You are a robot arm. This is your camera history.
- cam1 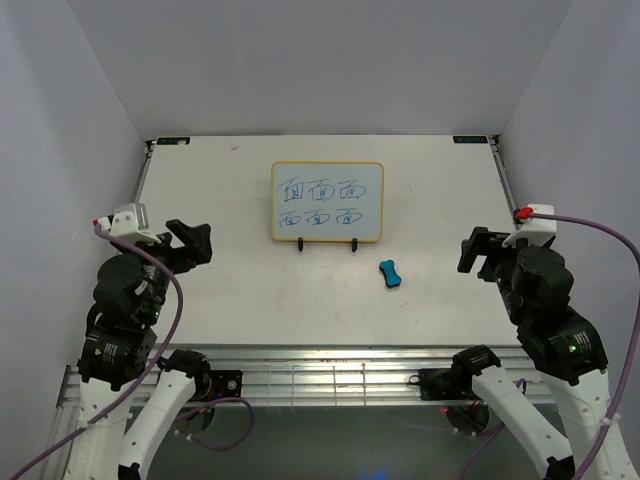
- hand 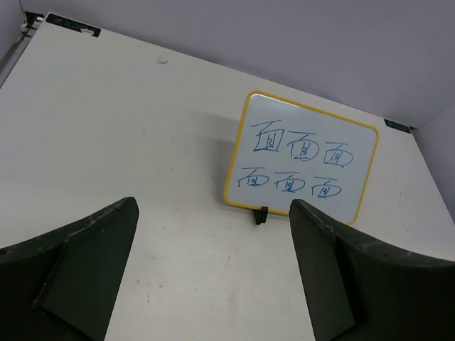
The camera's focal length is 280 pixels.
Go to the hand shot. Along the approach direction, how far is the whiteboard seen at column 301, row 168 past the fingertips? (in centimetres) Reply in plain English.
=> 26.7 cm.
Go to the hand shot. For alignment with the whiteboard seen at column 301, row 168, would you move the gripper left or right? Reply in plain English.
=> Right, no doubt.
